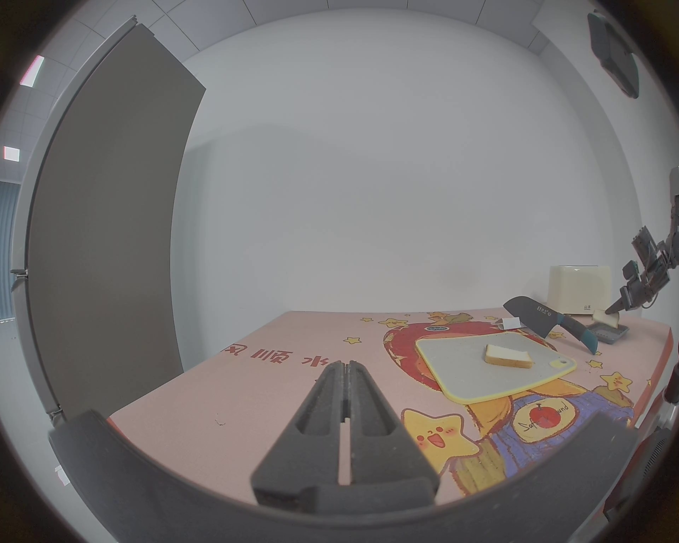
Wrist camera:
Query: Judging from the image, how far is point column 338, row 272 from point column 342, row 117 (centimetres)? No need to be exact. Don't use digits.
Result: sixty-two centimetres
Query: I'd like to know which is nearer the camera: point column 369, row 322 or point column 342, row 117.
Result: point column 369, row 322
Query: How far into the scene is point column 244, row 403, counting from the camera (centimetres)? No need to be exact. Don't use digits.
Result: eighteen centimetres
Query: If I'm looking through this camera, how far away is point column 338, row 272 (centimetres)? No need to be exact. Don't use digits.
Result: sixty-three centimetres
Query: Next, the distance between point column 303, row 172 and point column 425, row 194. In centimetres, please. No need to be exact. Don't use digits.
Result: forty-five centimetres
